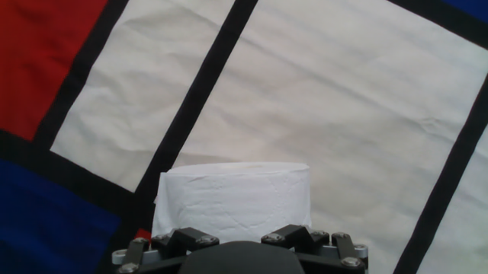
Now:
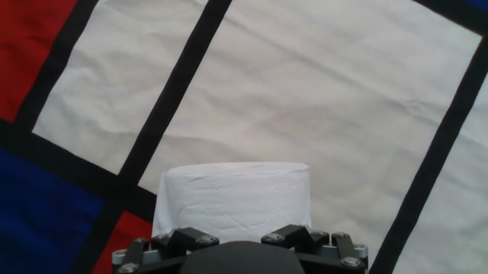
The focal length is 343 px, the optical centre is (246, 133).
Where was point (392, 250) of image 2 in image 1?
[408, 268]
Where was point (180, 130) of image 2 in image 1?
[195, 148]
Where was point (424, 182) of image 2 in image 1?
[440, 200]
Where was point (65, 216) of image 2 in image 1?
[83, 233]
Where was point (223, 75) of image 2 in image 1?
[238, 94]
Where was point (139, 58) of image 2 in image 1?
[156, 77]
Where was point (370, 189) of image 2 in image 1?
[385, 207]
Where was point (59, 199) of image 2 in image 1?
[76, 217]
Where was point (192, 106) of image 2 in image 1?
[208, 124]
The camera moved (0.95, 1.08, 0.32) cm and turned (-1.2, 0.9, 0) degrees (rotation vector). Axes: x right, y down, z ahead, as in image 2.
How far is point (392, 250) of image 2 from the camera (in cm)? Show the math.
In image 1: (408, 268)
Lens distortion: small
Corrected for the turn = (408, 268) rotated by (1.2, -0.9, 0) degrees = (400, 259)
Shift in y = 259 - 250 = 9 px, too small to triangulate
Estimated depth ≈ 34.8 cm
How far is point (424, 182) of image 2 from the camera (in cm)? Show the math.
In image 1: (440, 200)
Lens distortion: small
Corrected for the turn = (440, 200) rotated by (1.2, -0.9, 0) degrees = (432, 192)
Shift in y = 192 - 182 = 10 px
Pixels from centre = 192 - 133 = 59 px
Depth = (focal length × move down - pixels from centre × move ahead) / shift = (343 × 1.08 - 59 × 0.32) / 10 = (370.44 - 18.88) / 10 = 351.56 / 10 = 35.2 cm
